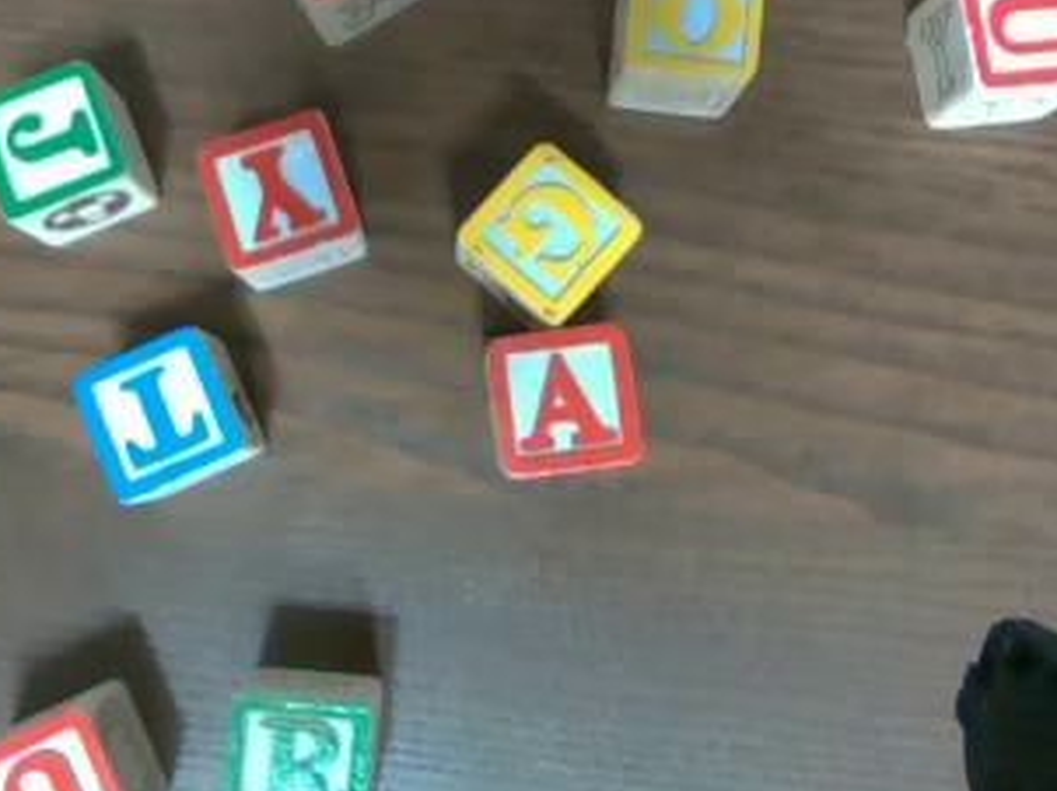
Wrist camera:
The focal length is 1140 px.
Q: Let's figure out how wide the yellow-topped cube located at 551,232 is. I need it in metres.
A: 0.029 m
